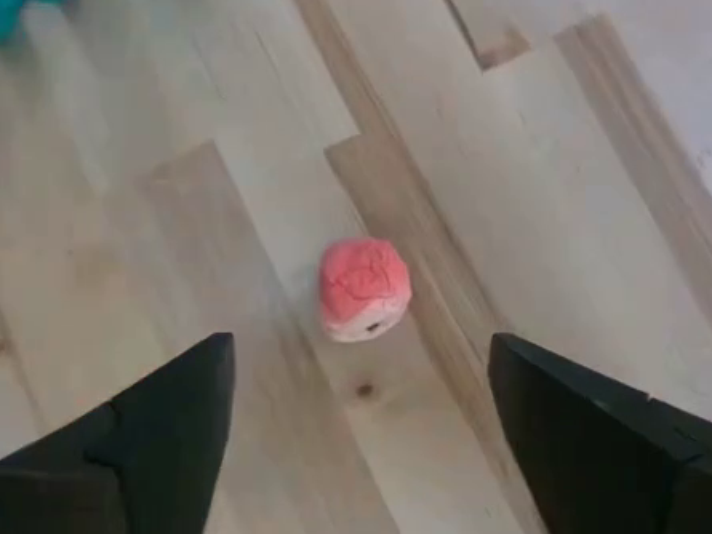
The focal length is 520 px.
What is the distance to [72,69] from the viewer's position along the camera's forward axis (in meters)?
0.171

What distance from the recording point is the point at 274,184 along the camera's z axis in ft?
0.549

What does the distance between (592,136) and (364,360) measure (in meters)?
0.101

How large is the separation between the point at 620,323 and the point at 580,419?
9.7 cm

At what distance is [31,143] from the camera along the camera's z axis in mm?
169

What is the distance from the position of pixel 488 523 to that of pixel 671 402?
66 millimetres

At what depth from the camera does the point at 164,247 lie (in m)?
0.166

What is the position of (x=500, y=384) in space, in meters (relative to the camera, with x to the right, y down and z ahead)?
(0.029, 0.024, 0.107)

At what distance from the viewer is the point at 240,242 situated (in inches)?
6.54

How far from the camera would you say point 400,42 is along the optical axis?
171 millimetres

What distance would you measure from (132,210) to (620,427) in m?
0.151

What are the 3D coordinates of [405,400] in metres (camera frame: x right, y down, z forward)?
(0.015, 0.041, 0.162)

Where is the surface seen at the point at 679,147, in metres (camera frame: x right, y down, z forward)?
(0.101, -0.037, 0.167)

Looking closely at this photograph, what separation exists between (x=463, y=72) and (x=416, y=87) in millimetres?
16

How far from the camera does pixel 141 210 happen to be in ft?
0.548

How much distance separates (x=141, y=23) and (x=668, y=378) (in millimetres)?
204

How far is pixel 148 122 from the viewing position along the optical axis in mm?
169

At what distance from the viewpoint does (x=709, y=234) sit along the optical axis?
0.543 ft
